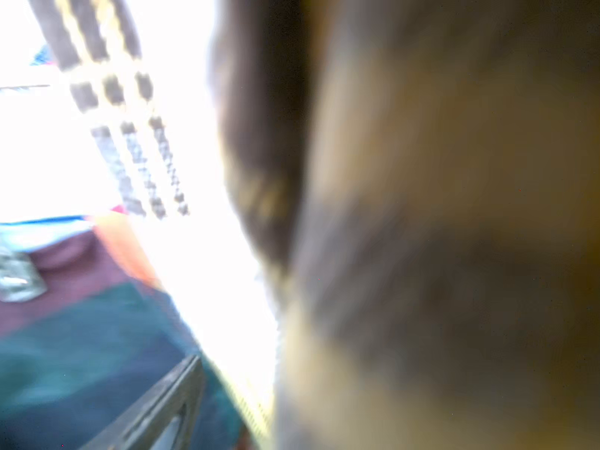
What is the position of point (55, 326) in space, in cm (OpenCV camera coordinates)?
(-15.1, 5.9, 17.2)

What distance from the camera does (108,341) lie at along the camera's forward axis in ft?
0.61

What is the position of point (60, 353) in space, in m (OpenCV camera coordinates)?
(-0.148, 0.075, 0.173)

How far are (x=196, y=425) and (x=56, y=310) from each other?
0.15 meters

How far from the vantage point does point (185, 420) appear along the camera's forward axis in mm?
90

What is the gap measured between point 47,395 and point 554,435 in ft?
0.80

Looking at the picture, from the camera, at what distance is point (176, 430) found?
0.09m

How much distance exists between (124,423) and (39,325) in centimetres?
14.9

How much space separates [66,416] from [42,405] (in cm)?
1.5

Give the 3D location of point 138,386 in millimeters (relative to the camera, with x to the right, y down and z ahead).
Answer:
(-114, 107, 193)

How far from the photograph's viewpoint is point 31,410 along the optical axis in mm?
166

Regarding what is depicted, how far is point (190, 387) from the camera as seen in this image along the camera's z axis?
0.09 m

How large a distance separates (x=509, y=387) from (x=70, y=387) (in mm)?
235

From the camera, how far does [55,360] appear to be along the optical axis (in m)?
0.17

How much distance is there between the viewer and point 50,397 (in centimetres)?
17.0

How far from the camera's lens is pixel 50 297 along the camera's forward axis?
0.564 feet

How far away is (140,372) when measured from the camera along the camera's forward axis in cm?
19.4
